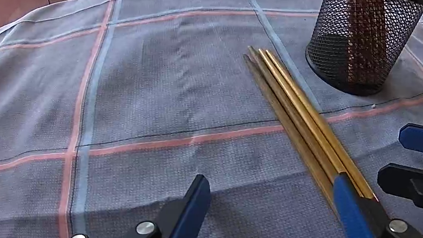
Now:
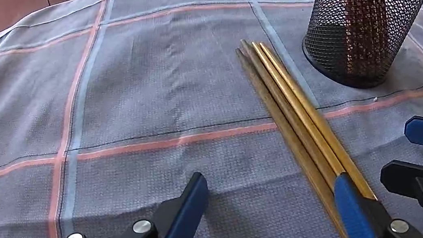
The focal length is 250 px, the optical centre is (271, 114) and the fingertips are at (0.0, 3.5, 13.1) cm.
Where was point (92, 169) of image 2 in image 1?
[104, 165]
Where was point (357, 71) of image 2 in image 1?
[357, 79]
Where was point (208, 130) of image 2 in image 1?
[219, 131]
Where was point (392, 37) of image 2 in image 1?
[391, 49]
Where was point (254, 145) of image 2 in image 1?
[262, 145]
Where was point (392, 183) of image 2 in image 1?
[387, 185]
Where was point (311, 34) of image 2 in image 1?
[314, 43]
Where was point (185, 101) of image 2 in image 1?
[196, 103]
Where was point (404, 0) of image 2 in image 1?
[403, 14]
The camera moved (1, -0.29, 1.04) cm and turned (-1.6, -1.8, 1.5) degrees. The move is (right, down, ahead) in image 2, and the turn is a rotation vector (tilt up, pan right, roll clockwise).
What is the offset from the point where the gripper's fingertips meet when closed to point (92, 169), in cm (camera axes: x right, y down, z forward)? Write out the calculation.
Same point in image 1: (104, 165)
Lens distortion: too large to triangulate
Depth by eye ~ 11.4 cm
Right of the camera ~ -10.3 cm
Down from the camera ~ 3.2 cm
Offset = (right, down, depth) - fingertips = (-10.3, 3.2, 11.4) - (0.0, 3.5, 13.1) = (-10.3, -0.3, -1.7) cm
Between the fingers? no
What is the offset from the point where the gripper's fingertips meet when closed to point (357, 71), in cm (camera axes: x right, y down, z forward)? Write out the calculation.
Same point in image 1: (357, 79)
Lens distortion: small
Without the rotation = (357, 79) rotated by (1.6, 1.8, -1.5) degrees = (365, 69)
Shift in x = 365 - 357 = 8 px, too small to triangulate
Depth by eye ~ 18.0 cm
Right of the camera ~ 6.5 cm
Down from the camera ~ -3.3 cm
Offset = (right, down, depth) - fingertips = (6.5, -3.3, 18.0) - (0.0, 3.5, 13.1) = (6.5, -6.8, 4.9) cm
Between the fingers? no
